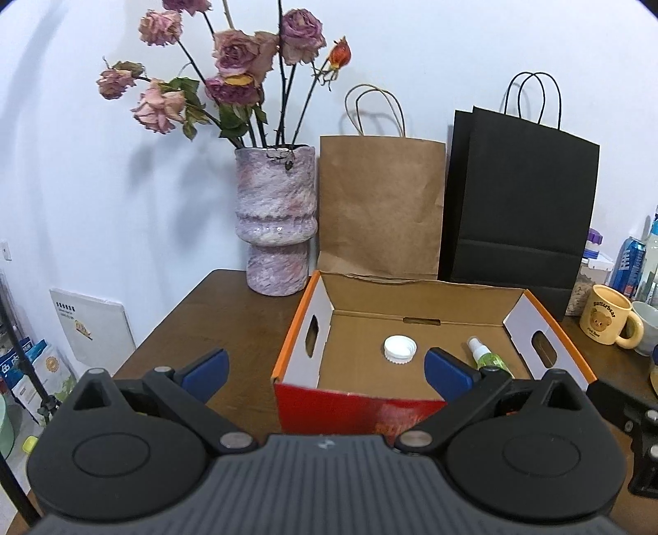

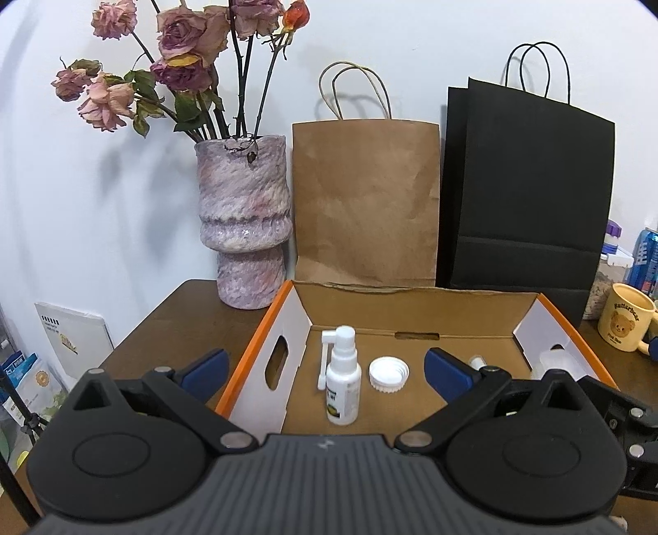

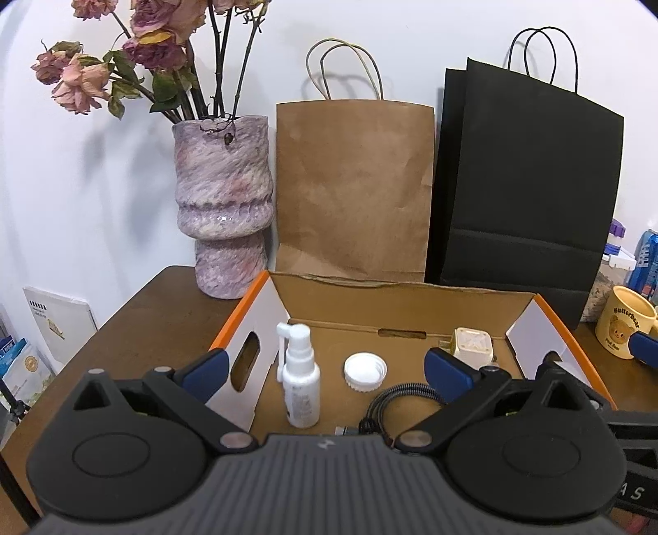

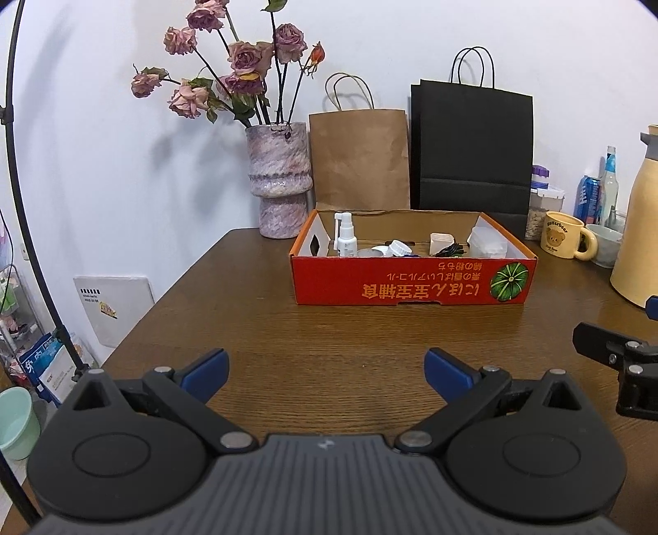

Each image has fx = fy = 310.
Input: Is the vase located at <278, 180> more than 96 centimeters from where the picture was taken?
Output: no
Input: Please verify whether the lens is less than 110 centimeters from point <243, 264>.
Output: yes
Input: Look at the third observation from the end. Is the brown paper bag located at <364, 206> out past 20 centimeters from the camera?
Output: yes
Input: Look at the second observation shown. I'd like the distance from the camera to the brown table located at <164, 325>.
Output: The z-distance from the camera to the brown table located at <164, 325> is 39.6 centimeters.
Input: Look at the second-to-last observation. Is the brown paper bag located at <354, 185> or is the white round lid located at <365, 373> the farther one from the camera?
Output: Given the brown paper bag located at <354, 185> and the white round lid located at <365, 373>, the farther one from the lens is the brown paper bag.
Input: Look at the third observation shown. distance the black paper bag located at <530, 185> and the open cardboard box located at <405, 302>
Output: A string stretched from the black paper bag located at <530, 185> to the open cardboard box located at <405, 302> would measure 21.1 centimeters.
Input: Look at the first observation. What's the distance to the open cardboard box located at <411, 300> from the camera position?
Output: The camera is separated from the open cardboard box located at <411, 300> by 44.5 centimeters.
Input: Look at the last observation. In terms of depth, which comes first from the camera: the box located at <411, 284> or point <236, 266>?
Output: Depth-wise, of the box located at <411, 284> and point <236, 266>, the nearer is the box located at <411, 284>.
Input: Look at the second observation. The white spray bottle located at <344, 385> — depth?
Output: The camera sees the white spray bottle located at <344, 385> at a depth of 23.3 centimeters.
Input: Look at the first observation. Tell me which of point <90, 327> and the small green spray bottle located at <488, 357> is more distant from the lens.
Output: Comparing how far point <90, 327> and the small green spray bottle located at <488, 357> are from the camera, the farther is point <90, 327>.
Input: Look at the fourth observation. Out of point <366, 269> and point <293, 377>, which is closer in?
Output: Of the two, point <366, 269> and point <293, 377>, the one nearest the camera is point <293, 377>.
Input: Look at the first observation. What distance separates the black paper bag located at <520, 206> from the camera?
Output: The estimated depth of the black paper bag located at <520, 206> from the camera is 39.7 centimeters.
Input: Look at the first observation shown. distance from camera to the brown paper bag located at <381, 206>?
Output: The brown paper bag located at <381, 206> has a depth from the camera of 47.5 centimeters.
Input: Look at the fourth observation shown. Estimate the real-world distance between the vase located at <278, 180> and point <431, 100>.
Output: The distance from the vase located at <278, 180> to point <431, 100> is 34.2 centimeters.
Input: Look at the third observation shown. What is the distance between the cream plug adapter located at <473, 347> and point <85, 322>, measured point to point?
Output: As the crow flies, the cream plug adapter located at <473, 347> to point <85, 322> is 91.1 centimeters.
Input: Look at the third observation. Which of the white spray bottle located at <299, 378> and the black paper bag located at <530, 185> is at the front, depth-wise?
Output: Between the white spray bottle located at <299, 378> and the black paper bag located at <530, 185>, the one more in the foreground is the white spray bottle.
